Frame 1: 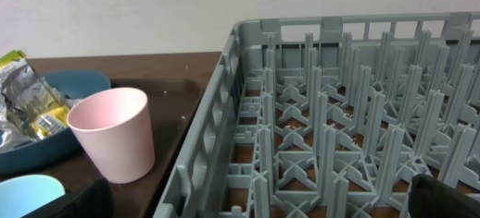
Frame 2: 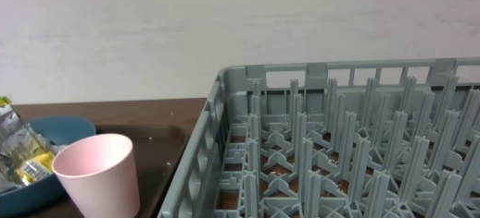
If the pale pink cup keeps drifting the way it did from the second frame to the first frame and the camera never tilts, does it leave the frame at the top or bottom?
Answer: top
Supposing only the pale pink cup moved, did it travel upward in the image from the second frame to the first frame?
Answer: yes
